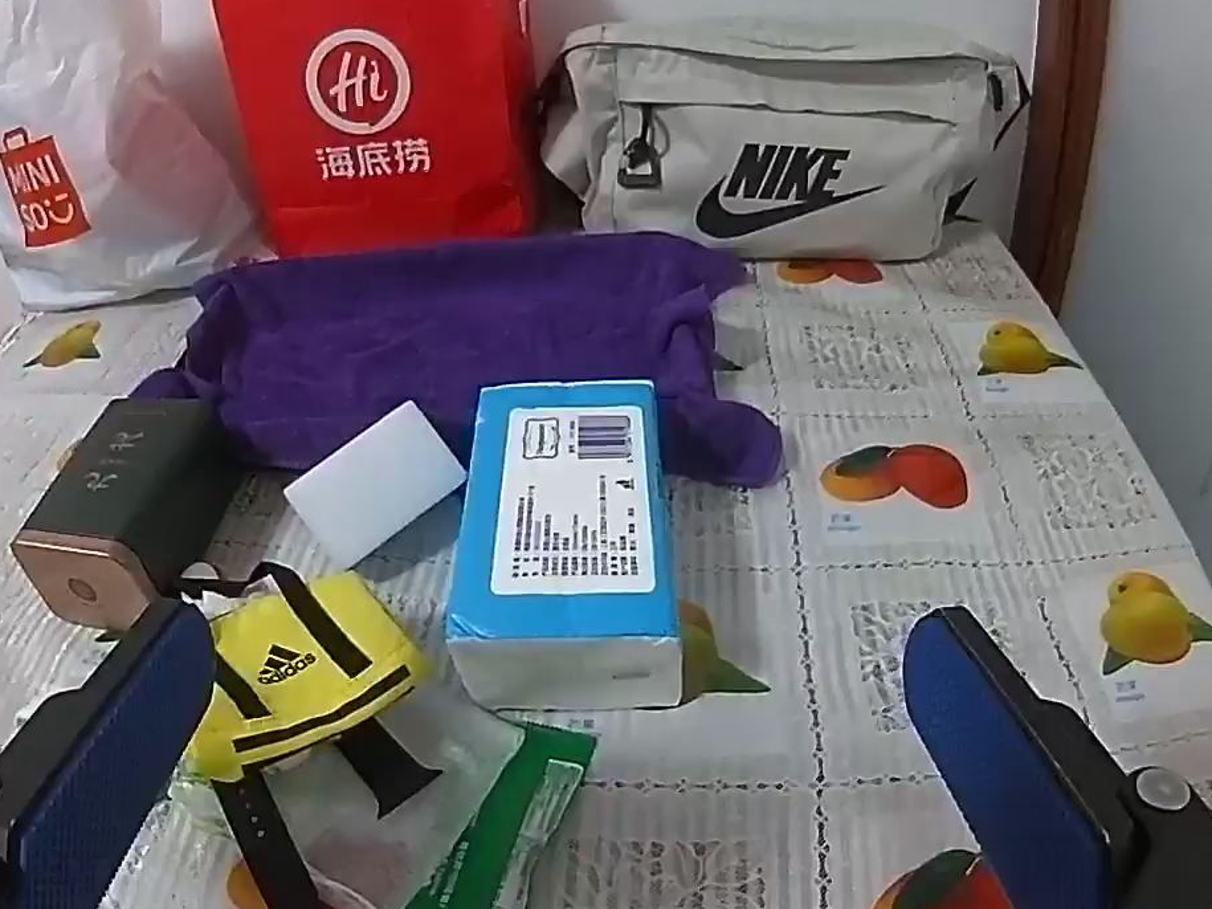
**In a list sorted by increasing x-coordinate, would an object exactly at the image centre come before or after the white sponge? Format: JSON**
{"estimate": "after"}

**If a grasp were aimed at the exact centre of this view, on which side of the white sponge would the gripper close, right or left? Format: JSON**
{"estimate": "right"}

**If you covered the right half of this photo with your hand, would most of the purple towel seen at x=303, y=349 still be visible? Format: JSON**
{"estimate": "yes"}

